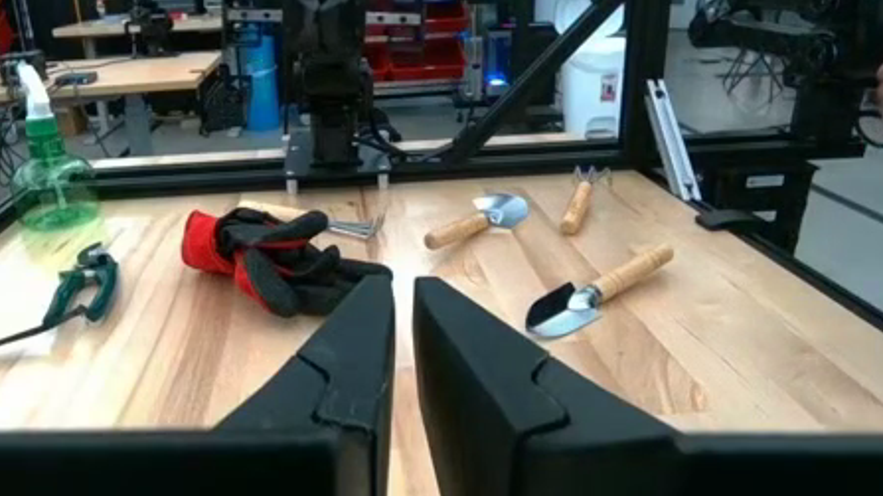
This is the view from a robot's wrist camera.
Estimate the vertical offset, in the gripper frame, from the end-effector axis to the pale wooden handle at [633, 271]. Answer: Down: 0.163 m
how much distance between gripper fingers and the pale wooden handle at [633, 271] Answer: About 0.435 m
